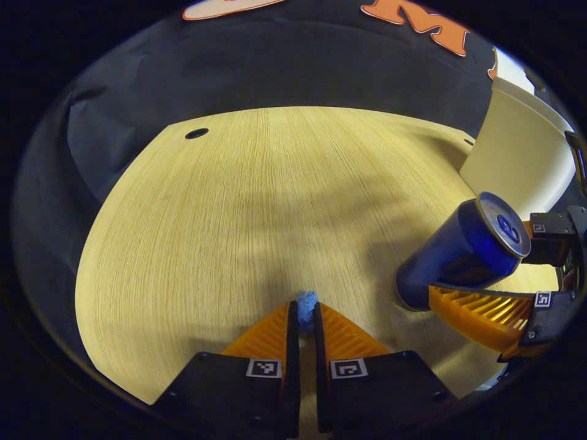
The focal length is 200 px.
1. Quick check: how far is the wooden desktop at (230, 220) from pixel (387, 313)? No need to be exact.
19 centimeters
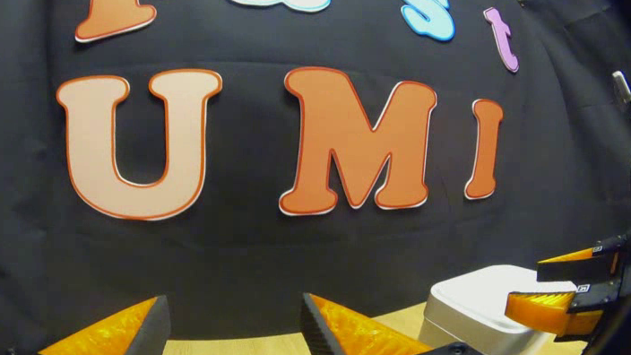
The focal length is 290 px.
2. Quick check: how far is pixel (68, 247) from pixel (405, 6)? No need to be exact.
96 centimeters
